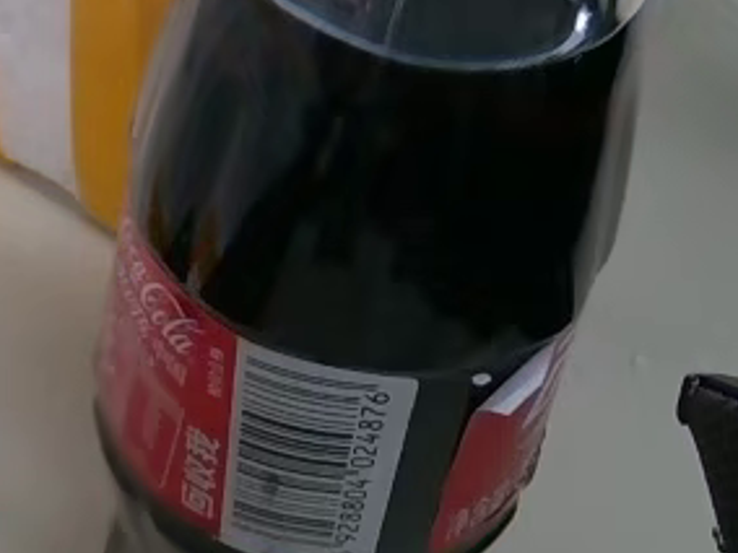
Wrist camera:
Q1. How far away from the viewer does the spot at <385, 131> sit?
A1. Roughly 84 mm

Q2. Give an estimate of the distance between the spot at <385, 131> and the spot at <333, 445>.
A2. Roughly 32 mm

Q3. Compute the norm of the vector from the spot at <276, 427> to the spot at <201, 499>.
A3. Roughly 16 mm

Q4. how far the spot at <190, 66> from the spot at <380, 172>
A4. Roughly 21 mm

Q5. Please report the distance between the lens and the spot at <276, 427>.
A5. Roughly 98 mm

